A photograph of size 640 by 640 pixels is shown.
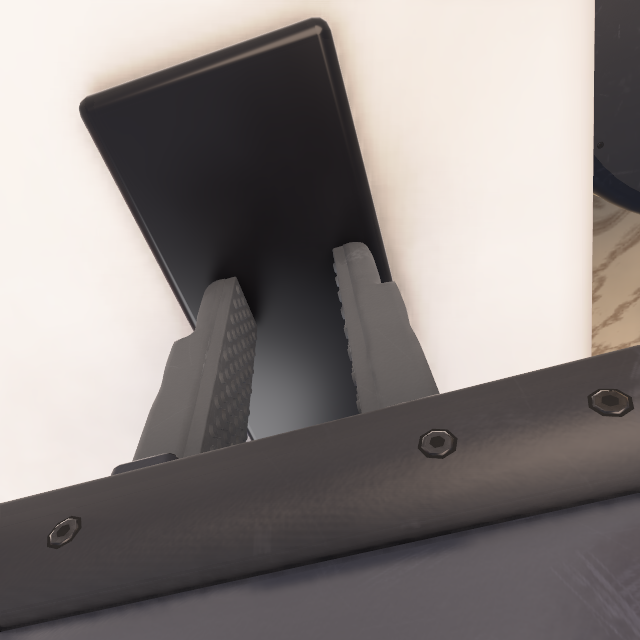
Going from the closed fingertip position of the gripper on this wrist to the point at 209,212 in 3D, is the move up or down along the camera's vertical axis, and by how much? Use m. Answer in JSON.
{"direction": "up", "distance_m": 0.021}

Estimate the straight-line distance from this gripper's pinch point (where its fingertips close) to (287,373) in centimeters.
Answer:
3.3

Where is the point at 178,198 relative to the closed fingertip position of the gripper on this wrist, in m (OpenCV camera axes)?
(-0.031, -0.024, -0.017)

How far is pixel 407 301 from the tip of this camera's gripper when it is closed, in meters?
0.04

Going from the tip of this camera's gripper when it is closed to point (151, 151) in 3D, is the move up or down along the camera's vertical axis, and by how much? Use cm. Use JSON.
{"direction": "up", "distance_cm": 3.5}

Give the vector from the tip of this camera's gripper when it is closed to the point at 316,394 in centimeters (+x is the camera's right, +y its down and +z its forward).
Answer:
(0.7, 3.6, 2.3)

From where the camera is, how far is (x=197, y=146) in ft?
0.43

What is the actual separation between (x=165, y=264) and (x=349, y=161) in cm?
6.2

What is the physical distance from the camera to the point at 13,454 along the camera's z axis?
0.648 ft

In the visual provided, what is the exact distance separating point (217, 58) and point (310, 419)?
0.12 metres

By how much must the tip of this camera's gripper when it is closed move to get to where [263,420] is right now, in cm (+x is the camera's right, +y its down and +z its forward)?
(-1.3, 4.7, 2.8)

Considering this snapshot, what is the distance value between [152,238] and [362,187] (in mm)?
62

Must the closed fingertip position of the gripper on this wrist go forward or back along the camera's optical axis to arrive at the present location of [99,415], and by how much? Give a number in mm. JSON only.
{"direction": "forward", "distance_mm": 34}

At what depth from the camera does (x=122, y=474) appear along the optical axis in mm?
72

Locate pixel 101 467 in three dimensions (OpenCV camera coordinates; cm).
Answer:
(-9.0, 6.1, 20.4)

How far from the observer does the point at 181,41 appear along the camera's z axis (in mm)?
125

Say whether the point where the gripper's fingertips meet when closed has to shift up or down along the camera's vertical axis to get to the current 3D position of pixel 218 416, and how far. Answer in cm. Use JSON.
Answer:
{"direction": "down", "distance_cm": 3.0}

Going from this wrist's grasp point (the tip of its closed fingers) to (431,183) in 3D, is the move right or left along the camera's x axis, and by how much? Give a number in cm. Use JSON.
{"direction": "right", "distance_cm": 4.2}

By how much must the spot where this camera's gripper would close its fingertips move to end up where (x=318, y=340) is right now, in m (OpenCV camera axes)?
(0.008, 0.017, 0.011)

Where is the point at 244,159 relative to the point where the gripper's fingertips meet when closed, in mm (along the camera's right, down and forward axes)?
(-12, -34, -22)
